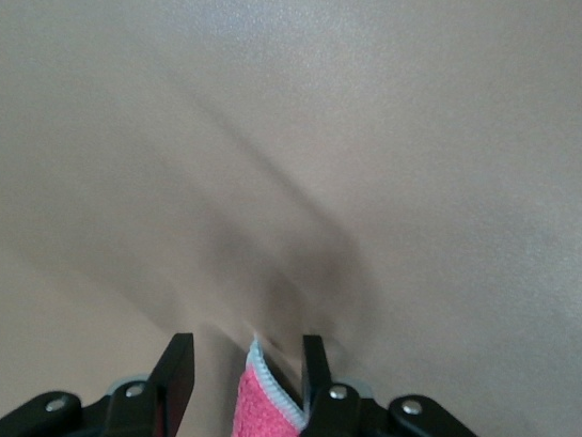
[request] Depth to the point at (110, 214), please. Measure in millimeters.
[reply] 170
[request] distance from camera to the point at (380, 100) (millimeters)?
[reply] 146
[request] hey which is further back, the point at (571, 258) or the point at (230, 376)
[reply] point at (230, 376)
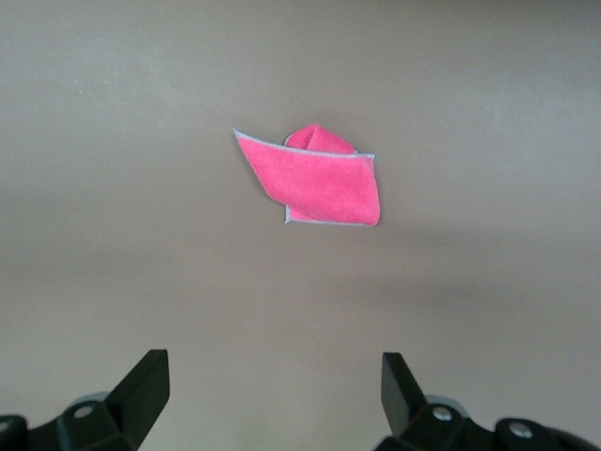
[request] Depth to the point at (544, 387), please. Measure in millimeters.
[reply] 611
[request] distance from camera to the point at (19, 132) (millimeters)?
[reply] 520
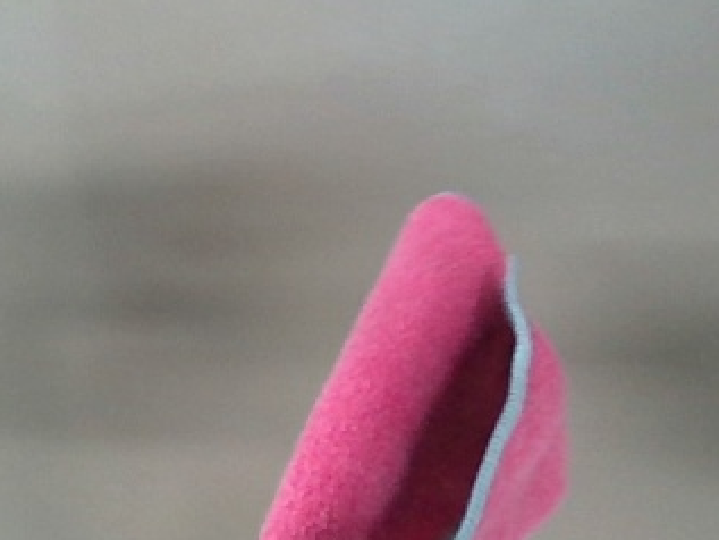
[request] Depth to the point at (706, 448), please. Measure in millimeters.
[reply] 600
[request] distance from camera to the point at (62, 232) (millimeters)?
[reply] 754
